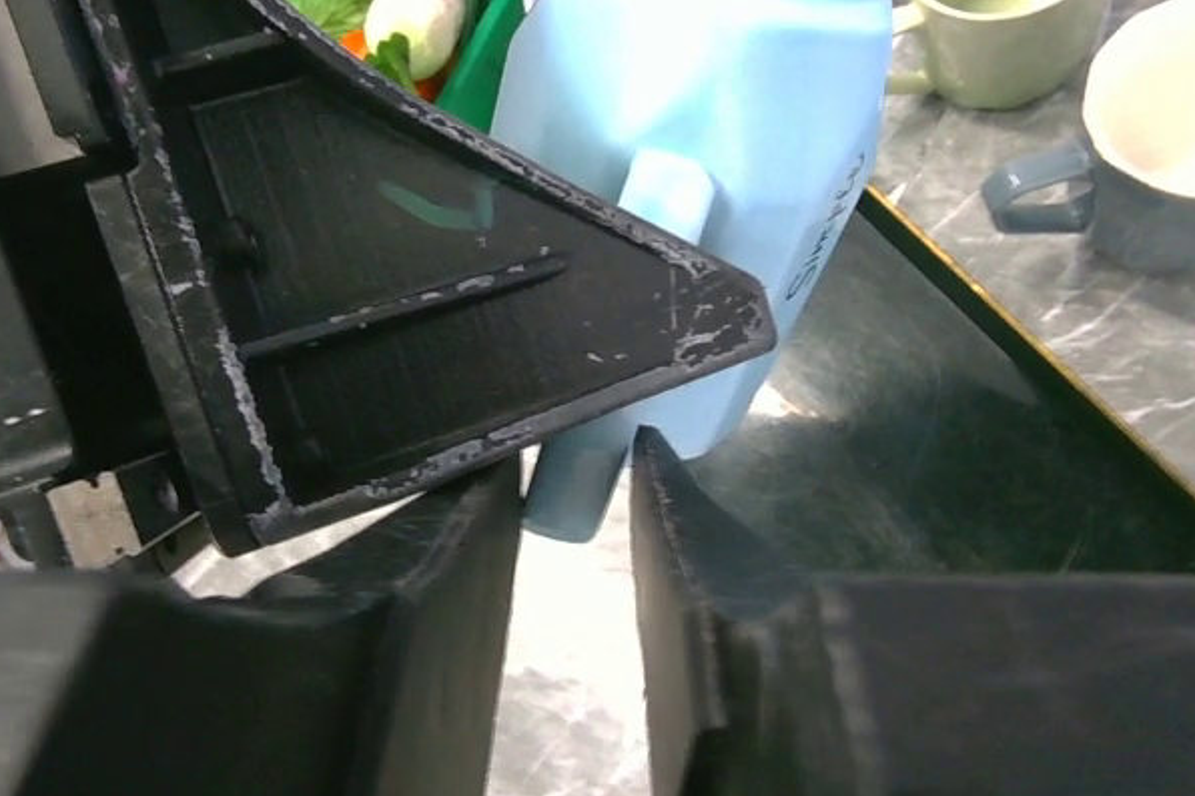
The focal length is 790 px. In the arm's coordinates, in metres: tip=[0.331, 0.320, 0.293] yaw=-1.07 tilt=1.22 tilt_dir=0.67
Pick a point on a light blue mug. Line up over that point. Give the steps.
Light blue mug: at (696, 69)
Spot straight below the gripper: (574, 444)
Gap right in the picture: about 0.036 m
Gap up in the picture: about 0.052 m
Picture right, in the arm's axes = (cos(yaw), sin(yaw)) = (cos(-1.07), sin(-1.07)) = (0.480, -0.877)
Picture up, in the arm's axes = (-sin(yaw), cos(yaw)) = (0.877, 0.480)
Move = gap right * picture right + gap up * picture up = 0.036 * (0.480, -0.877) + 0.052 * (0.877, 0.480) = (0.063, -0.007) m
Goal = tip + move = (0.331, 0.320) + (0.063, -0.007) = (0.394, 0.313) m
Distance to move = sqrt(0.063^2 + (-0.007)^2) = 0.063 m
Lined up before moving (within 0.02 m)? 0.063 >= 0.02, so no
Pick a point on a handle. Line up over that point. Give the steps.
Handle: at (1035, 171)
Spot straight below the gripper: (574, 444)
Gap right in the picture: about 0.105 m
Gap up in the picture: about 0.129 m
Picture right, in the arm's axes = (cos(yaw), sin(yaw)) = (cos(-1.07), sin(-1.07)) = (0.480, -0.877)
Picture up, in the arm's axes = (-sin(yaw), cos(yaw)) = (0.877, 0.480)
Move = gap right * picture right + gap up * picture up = 0.105 * (0.480, -0.877) + 0.129 * (0.877, 0.480) = (0.164, -0.030) m
Goal = tip + move = (0.331, 0.320) + (0.164, -0.030) = (0.495, 0.290) m
Distance to move = sqrt(0.164^2 + (-0.030)^2) = 0.167 m
Lined up before moving (within 0.02 m)? 0.167 >= 0.02, so no
